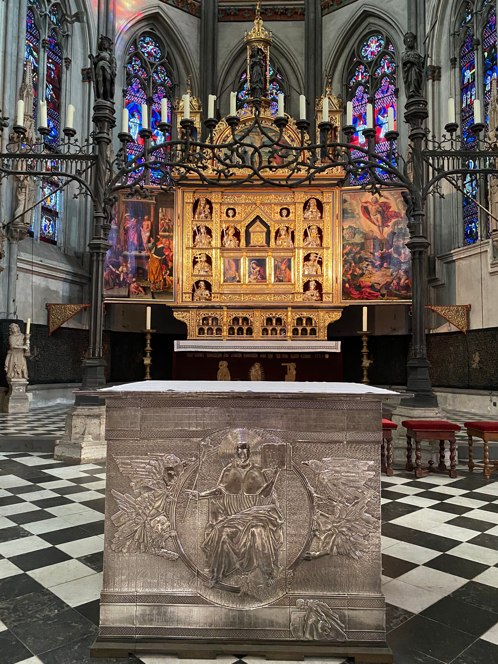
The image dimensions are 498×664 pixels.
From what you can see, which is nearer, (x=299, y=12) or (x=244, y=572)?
(x=244, y=572)

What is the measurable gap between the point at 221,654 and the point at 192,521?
0.55 meters

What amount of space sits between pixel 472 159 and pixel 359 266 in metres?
4.24

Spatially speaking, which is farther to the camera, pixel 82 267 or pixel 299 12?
pixel 299 12

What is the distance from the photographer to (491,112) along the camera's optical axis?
10121 millimetres

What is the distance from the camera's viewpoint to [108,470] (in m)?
2.28

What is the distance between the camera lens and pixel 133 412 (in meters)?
2.29

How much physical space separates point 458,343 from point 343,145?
7.30m

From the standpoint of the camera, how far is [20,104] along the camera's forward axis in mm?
5808

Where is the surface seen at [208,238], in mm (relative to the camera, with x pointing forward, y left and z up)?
(11280, 922, 2124)

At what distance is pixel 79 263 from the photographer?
13494 millimetres

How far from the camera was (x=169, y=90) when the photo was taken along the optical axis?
16.1m

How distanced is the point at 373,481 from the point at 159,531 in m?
0.99

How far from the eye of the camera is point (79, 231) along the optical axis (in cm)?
1363

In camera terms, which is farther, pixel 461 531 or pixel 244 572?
pixel 461 531

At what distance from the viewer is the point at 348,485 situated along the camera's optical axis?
225 cm

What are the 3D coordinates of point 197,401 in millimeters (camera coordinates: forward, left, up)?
(2283, 238, -320)

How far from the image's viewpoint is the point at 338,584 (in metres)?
2.20

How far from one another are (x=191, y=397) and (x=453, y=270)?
11461 millimetres

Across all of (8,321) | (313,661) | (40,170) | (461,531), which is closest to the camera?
(313,661)

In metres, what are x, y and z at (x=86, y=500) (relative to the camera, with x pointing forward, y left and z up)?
(4.29, 1.41, -1.46)

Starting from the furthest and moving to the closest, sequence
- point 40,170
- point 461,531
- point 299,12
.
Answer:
point 299,12 → point 40,170 → point 461,531

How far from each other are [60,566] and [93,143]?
5014 millimetres
